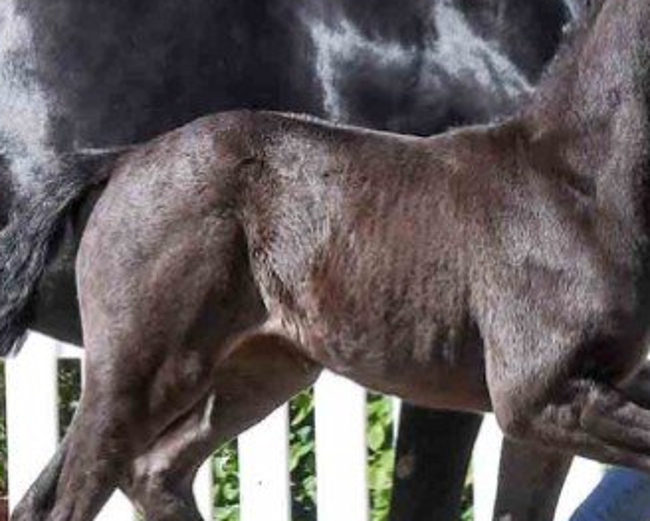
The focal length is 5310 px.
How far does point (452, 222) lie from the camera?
8.74m

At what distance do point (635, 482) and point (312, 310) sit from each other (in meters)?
1.47

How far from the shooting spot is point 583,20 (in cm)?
887

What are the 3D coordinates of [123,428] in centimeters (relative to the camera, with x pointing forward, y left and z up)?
(912, 35, -29)

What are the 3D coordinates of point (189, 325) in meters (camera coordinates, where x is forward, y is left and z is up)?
(8.97, 0.23, -0.11)

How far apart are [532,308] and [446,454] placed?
1844mm

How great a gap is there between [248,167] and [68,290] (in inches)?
37.7

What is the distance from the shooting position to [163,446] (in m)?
9.93

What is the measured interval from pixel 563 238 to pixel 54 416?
5.41 metres

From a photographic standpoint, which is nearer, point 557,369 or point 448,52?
point 557,369

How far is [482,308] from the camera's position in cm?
862

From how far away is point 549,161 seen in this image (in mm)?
8709

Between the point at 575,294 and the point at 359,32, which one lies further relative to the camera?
the point at 359,32

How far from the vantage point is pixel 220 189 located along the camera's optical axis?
8977mm

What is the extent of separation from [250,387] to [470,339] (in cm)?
118

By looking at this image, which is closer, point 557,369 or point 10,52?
point 557,369

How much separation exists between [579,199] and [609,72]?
8.6 inches

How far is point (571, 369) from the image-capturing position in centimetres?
840

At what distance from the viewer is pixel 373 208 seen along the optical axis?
29.1 feet

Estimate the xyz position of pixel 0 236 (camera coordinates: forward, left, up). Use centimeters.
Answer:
(946, 58, 4)

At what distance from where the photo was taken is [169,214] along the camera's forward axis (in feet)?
29.5
